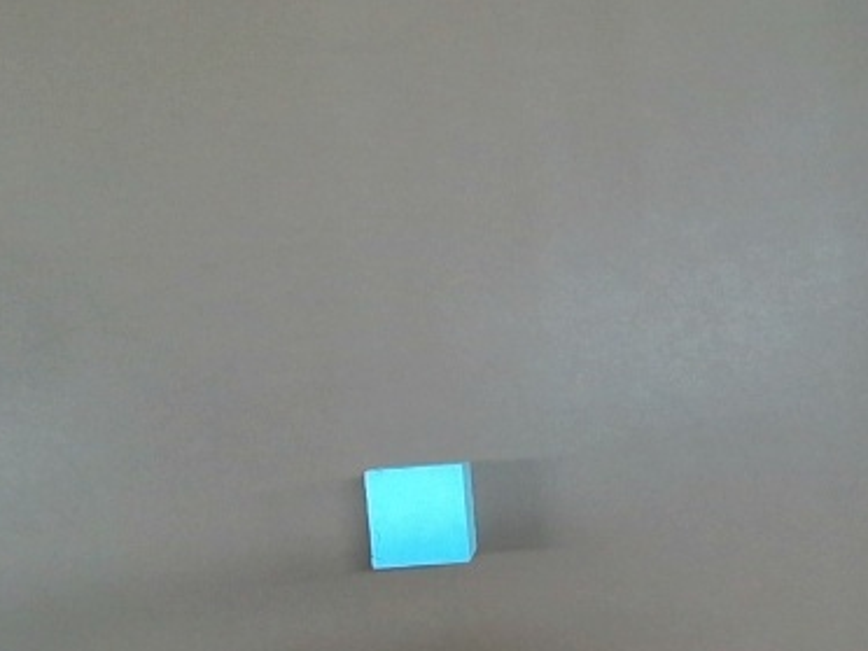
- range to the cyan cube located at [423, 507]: 21 inches.
